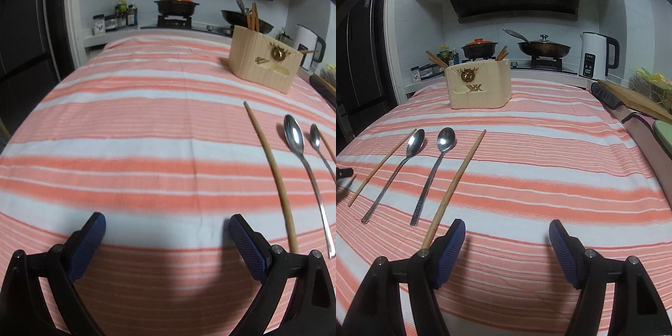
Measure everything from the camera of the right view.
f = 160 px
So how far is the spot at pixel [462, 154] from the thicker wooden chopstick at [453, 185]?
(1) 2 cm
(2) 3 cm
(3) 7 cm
3
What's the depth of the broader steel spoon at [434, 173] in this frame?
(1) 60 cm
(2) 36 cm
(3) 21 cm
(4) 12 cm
3
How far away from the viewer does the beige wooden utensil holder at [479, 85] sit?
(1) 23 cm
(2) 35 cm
2
